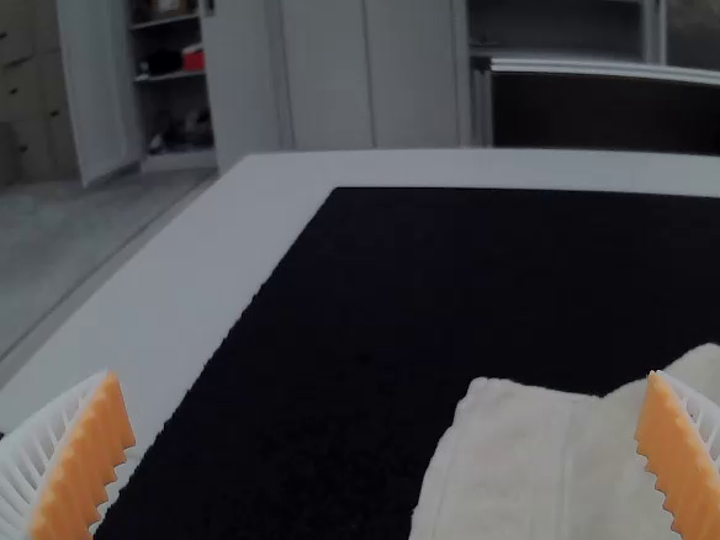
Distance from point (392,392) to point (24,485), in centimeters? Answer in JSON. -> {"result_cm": 40.3}
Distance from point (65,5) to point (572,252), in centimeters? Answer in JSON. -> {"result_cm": 350.3}
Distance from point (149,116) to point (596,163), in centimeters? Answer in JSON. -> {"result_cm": 357.6}
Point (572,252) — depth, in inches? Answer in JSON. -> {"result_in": 26.4}
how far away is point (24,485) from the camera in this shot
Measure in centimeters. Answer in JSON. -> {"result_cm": 8.9}
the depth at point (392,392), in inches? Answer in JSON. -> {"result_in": 18.9}
